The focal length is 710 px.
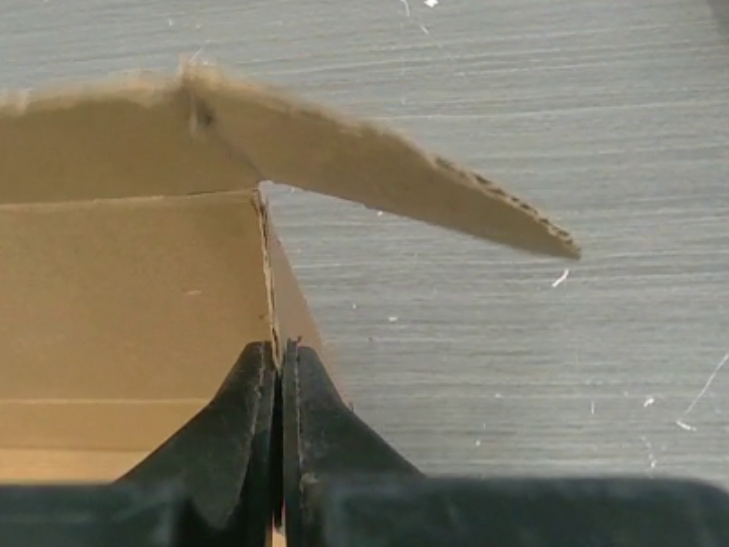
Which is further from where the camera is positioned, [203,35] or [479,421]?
[203,35]

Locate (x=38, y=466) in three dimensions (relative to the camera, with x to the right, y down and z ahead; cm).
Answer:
(-16.6, 9.9, 34.5)

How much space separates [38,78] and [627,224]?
388mm

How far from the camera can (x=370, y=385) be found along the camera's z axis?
0.36 metres

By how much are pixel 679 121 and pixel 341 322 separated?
0.22 metres

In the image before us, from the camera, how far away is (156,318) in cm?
19.6

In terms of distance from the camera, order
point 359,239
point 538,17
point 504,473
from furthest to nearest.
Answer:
point 538,17
point 359,239
point 504,473

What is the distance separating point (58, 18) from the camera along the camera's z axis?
0.49 m

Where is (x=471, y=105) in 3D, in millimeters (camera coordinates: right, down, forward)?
(63, -100, 430)

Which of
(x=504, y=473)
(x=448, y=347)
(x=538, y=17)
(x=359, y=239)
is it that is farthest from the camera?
(x=538, y=17)

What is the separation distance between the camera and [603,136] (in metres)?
0.41

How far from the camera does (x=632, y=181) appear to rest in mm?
399

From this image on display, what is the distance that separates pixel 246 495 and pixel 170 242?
9.3 centimetres

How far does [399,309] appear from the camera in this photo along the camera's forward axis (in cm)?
37.6

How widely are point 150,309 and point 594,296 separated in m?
0.25

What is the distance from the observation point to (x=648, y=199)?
0.39 meters

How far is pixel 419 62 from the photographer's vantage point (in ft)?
1.47

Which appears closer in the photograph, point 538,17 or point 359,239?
point 359,239

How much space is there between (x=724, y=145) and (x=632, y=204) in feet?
0.21

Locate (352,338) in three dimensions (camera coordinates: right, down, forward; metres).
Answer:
(-0.007, 0.034, 0.369)

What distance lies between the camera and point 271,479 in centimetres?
9.5

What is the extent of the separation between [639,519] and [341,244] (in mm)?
362

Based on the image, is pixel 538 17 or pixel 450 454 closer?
pixel 450 454
